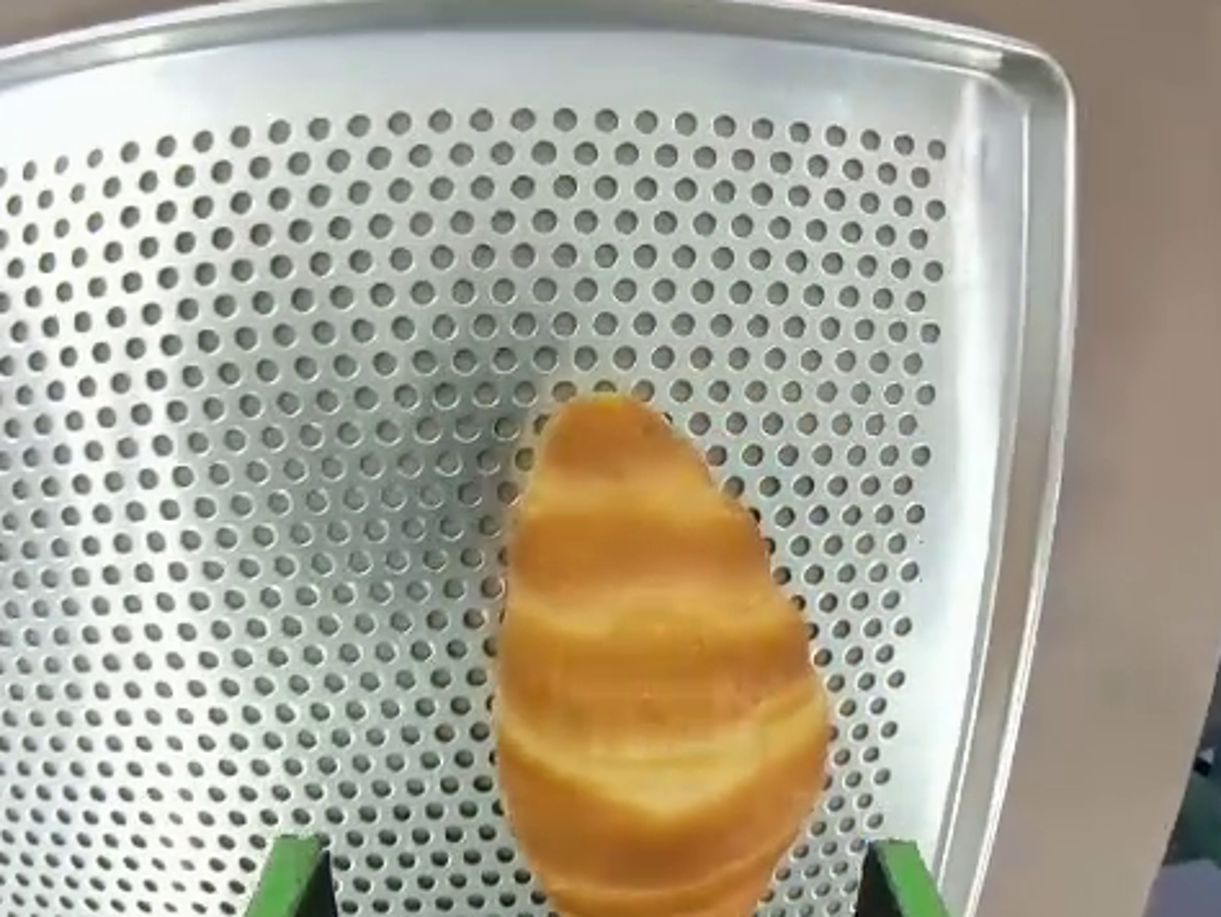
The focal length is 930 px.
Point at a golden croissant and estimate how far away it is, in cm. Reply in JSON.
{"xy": [655, 696], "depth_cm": 16.3}
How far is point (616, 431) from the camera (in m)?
0.166
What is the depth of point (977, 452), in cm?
20.3
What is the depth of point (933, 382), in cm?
19.6
